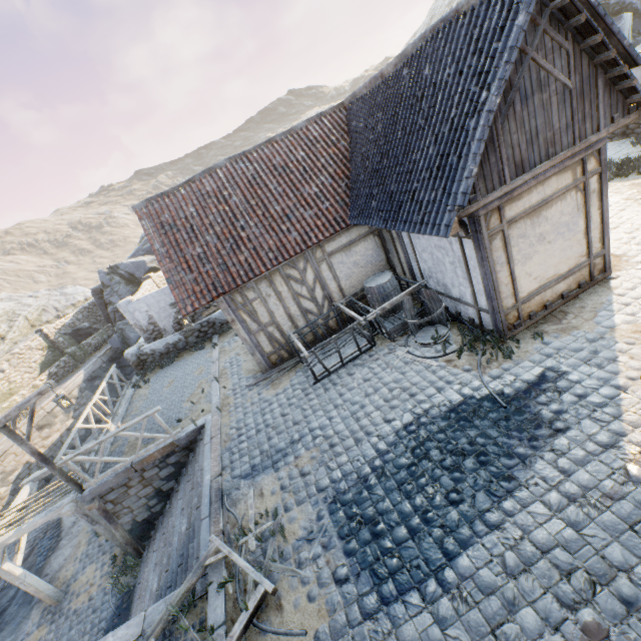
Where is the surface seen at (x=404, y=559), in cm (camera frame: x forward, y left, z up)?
(443, -116, -330)

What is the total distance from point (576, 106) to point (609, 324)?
160 inches

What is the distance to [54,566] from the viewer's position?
1189cm

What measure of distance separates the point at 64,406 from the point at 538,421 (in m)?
11.5

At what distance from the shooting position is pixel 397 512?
4988 mm

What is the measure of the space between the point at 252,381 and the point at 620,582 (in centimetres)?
855

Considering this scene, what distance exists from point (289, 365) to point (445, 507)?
602cm

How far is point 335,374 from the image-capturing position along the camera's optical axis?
8.67 metres

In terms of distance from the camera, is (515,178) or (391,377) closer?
(515,178)

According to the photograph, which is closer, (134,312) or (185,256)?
(185,256)

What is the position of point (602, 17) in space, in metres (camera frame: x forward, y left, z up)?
(4.89, -4.30, 4.62)

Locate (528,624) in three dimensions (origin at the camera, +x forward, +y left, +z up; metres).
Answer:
(3.45, -2.23, -3.27)

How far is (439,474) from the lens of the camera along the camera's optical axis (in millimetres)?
5203

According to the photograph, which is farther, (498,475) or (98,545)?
(98,545)

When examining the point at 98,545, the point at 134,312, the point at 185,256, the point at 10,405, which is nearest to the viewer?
the point at 185,256

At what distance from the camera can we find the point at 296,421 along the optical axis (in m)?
7.75

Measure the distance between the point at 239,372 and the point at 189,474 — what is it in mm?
3431

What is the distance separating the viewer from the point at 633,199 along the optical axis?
9523mm

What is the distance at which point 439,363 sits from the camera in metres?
7.32

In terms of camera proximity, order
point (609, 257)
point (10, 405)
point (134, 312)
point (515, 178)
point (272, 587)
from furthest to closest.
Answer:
1. point (10, 405)
2. point (134, 312)
3. point (609, 257)
4. point (515, 178)
5. point (272, 587)

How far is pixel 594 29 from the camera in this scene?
5070 mm

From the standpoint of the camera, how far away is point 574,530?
3920 mm

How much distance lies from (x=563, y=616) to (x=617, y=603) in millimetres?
544
